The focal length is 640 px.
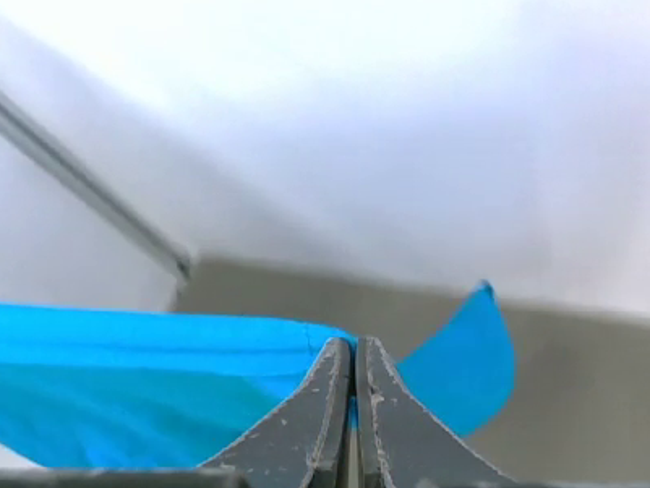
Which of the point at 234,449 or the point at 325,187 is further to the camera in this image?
the point at 325,187

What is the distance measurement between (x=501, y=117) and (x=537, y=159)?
46 mm

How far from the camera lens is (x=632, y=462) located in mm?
520

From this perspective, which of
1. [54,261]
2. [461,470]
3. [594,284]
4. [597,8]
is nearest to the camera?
[461,470]

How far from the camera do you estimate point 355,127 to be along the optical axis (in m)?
0.526

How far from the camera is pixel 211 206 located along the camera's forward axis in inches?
31.24

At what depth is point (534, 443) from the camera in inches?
22.46

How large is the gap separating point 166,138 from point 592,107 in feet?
1.465

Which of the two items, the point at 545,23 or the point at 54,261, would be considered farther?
the point at 54,261

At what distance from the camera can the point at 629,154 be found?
0.416 m

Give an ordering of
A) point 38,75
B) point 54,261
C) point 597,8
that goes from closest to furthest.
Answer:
1. point 597,8
2. point 38,75
3. point 54,261

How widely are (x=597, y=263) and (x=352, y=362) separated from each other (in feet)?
1.556

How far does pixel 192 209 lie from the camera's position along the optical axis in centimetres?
83.0

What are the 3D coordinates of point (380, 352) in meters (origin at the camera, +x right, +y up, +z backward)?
(0.012, -0.023, -0.131)

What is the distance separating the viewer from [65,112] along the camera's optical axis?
2.420ft

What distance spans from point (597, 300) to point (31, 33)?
1.949 feet

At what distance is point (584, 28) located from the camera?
353 millimetres

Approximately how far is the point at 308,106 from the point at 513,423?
35.0cm

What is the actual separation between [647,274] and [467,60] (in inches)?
10.12

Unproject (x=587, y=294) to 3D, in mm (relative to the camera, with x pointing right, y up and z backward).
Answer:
(252, -48, -589)

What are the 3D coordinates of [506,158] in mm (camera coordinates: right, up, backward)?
(138, 65, -476)

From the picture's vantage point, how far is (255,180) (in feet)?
2.251

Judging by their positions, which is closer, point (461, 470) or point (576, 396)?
point (461, 470)
